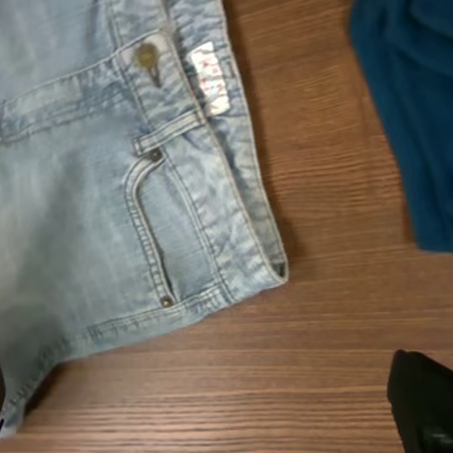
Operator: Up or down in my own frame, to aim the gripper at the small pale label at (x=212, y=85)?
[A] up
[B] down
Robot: A
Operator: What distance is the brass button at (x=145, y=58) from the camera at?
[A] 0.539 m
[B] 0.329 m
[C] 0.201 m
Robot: B
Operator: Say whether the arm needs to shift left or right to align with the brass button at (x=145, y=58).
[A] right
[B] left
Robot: B
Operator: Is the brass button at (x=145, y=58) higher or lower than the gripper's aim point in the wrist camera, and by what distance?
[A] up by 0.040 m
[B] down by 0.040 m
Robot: A
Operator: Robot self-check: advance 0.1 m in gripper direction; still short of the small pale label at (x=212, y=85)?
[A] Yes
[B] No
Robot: A
